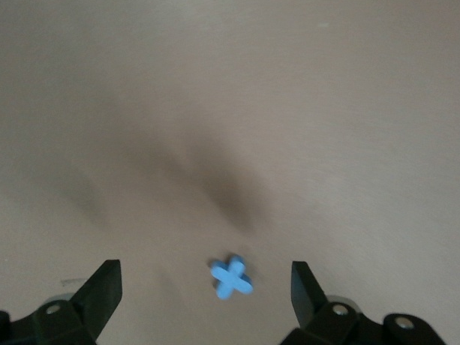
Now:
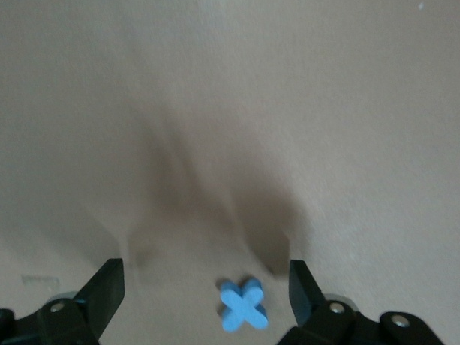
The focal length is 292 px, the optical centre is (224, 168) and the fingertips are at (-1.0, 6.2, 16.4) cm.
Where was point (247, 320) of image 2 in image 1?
[235, 288]
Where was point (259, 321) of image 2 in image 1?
[245, 287]
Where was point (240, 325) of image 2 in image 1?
[231, 292]
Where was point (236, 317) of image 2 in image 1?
[226, 287]
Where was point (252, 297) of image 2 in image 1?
[235, 269]
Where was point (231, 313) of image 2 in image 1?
[222, 284]
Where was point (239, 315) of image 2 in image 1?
[228, 285]
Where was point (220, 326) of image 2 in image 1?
[216, 295]
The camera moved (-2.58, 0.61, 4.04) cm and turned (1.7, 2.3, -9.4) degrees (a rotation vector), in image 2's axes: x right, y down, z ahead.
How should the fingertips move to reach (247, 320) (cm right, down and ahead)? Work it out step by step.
Same point in image 1: (235, 288)
Lens distortion: small
With the camera's turn undone = (235, 288) rotated by (-1.7, -2.3, 9.4) degrees = (203, 298)
Parallax in x = 203 − 247 = -44 px
Pixels from centre = 203 − 224 = -21 px
Depth = (focal length × move right − pixels from centre × move ahead) ÷ parallax = (292 × (-2.58) − (-21) × 4.04) ÷ (-44) = (-753.36 − (-84.84)) ÷ (-44) = -668.52 ÷ (-44) = 15.2 cm
Right of the camera = (x − centre x) × depth ÷ focal length = (247 − 224) × 15.2 ÷ 292 = 1.2 cm
Down from the camera = (y − centre y) × depth ÷ focal length = (320 − 168) × 15.2 ÷ 292 = 7.9 cm
From the fingertips = (right, down, depth) − fingertips = (1.2, 7.9, 15.2) − (-1.0, 6.2, 16.4) = (2.2, 1.7, -1.2) cm
Between the fingers? maybe
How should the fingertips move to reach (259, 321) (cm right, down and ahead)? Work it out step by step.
Same point in image 1: (245, 287)
Lens distortion: small
With the camera's turn undone = (245, 287) rotated by (-1.7, -2.3, 9.4) degrees = (213, 298)
Parallax in x = 213 − 259 = -46 px
Pixels from centre = 213 − 224 = -11 px
Depth = (focal length × move right − pixels from centre × move ahead) ÷ parallax = (292 × (-2.58) − (-11) × 4.04) ÷ (-46) = (-753.36 − (-44.44)) ÷ (-46) = -708.92 ÷ (-46) = 15.4 cm
Right of the camera = (x − centre x) × depth ÷ focal length = (259 − 224) × 15.4 ÷ 292 = 1.8 cm
Down from the camera = (y − centre y) × depth ÷ focal length = (321 − 168) × 15.4 ÷ 292 = 8.1 cm
From the fingertips = (right, down, depth) − fingertips = (1.8, 8.1, 15.4) − (-1.0, 6.2, 16.4) = (2.8, 1.9, -1.0) cm
Between the fingers? no
